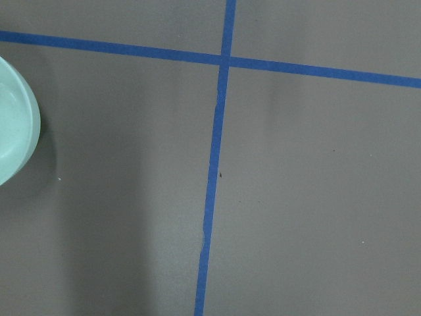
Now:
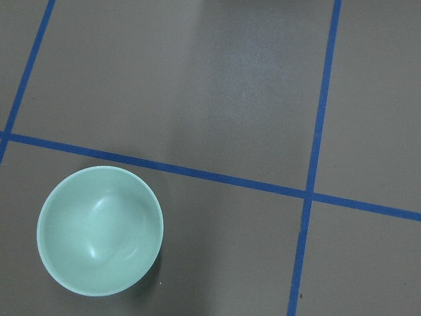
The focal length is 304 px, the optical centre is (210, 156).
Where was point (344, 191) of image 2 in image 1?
[266, 52]
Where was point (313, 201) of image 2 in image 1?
[230, 67]
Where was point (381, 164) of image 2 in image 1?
[311, 14]
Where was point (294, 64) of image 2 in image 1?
out of view
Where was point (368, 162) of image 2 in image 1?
[296, 13]
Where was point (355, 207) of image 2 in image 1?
[280, 71]
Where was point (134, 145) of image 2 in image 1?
out of view
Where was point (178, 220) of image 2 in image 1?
[69, 105]
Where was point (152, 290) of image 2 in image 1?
[51, 187]
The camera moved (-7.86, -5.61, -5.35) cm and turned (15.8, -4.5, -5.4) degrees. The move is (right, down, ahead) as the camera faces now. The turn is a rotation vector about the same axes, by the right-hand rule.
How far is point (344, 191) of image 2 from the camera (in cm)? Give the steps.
In image 1: (266, 52)
Lens distortion: small
Corrected for the turn = (266, 52) rotated by (-15.8, 4.5, 5.4) degrees = (293, 145)
Disparity in x = 293 - 344 = -51 px
Pixels from centre = 293 - 210 = 83 px
Depth = (focal length * move right - pixels from centre * move ahead) / disparity = (304 * (-7.86) - 83 * (-5.35)) / (-51) = (-2389.44 - (-444.05)) / (-51) = -1945.39 / (-51) = 38.1 cm
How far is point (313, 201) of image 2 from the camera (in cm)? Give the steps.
In image 1: (230, 67)
Lens distortion: small
Corrected for the turn = (230, 67) rotated by (-15.8, 4.5, 5.4) degrees = (257, 156)
Disparity in x = 257 - 313 = -56 px
Pixels from centre = 257 - 210 = 47 px
Depth = (focal length * move right - pixels from centre * move ahead) / disparity = (304 * (-7.86) - 47 * (-5.35)) / (-56) = (-2389.44 - (-251.45)) / (-56) = -2137.99 / (-56) = 38.2 cm
